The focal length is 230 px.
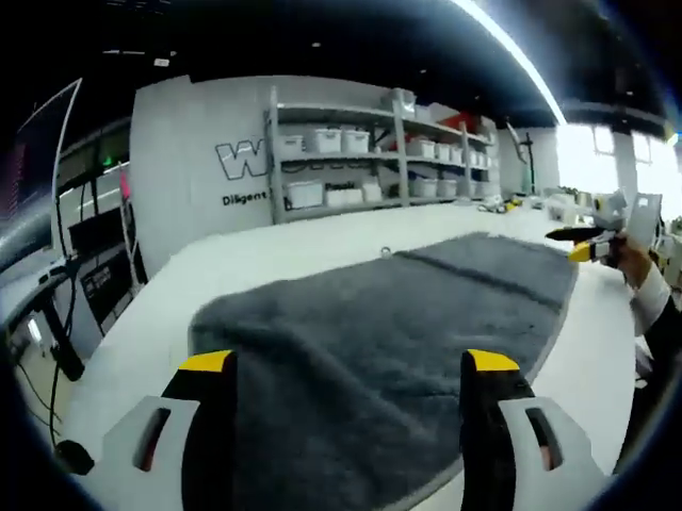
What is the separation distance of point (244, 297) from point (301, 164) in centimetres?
265.6

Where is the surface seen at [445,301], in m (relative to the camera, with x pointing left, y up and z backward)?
(-0.122, -0.057, -0.250)

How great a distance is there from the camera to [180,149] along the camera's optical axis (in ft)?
6.069

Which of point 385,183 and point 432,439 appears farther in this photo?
point 385,183

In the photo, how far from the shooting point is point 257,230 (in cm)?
89.4

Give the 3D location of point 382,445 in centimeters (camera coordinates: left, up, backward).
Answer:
(-2.2, -11.2, -9.6)

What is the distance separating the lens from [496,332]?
177mm

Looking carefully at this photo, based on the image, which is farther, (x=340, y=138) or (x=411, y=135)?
(x=411, y=135)

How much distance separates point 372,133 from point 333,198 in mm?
1304

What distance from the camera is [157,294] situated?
1.047ft

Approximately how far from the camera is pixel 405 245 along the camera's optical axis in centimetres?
50.9

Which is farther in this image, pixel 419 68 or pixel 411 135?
pixel 411 135

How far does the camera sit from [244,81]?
2001 millimetres

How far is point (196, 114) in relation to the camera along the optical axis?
1830 millimetres

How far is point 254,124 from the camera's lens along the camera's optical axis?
223.8cm

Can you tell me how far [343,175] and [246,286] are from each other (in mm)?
2829

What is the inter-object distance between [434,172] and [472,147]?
4.714 ft
